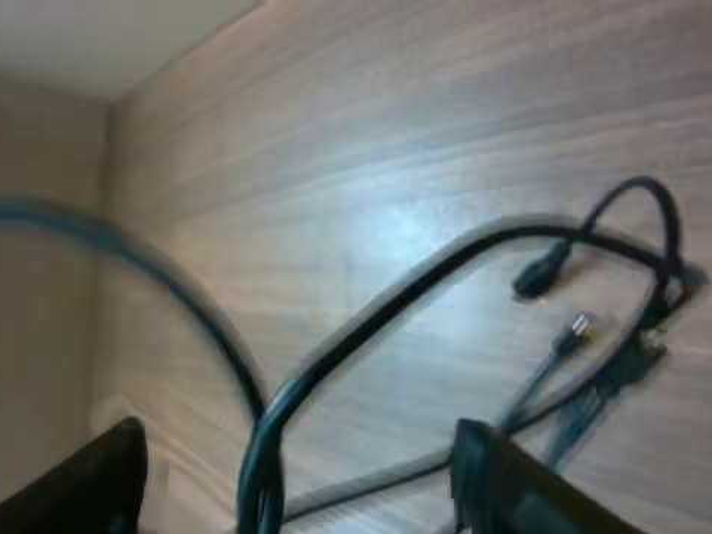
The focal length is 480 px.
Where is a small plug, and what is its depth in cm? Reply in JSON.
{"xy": [534, 282], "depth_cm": 32.9}
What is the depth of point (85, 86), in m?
0.879
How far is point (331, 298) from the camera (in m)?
0.472
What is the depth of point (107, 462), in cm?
7.4
